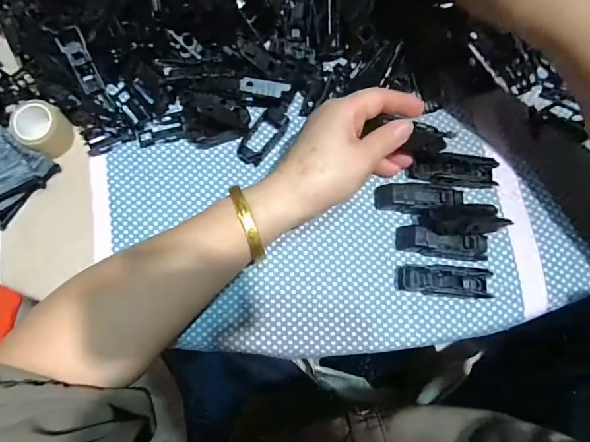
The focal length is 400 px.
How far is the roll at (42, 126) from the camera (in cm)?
30.7
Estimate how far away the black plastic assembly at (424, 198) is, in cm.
30.4
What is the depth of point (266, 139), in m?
0.313
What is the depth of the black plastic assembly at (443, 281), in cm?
29.7
